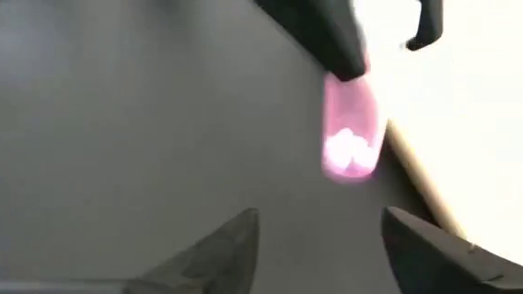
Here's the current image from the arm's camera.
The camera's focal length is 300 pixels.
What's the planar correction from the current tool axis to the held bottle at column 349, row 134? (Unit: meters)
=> right: 0.011 m, then up: 0.029 m
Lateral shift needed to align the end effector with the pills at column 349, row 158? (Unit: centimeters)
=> right: 1.2 cm
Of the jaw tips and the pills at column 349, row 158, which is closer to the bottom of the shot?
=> the jaw tips
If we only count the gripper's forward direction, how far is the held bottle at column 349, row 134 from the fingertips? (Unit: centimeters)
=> 1.1 cm
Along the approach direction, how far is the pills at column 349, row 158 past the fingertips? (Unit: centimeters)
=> 1.4 cm
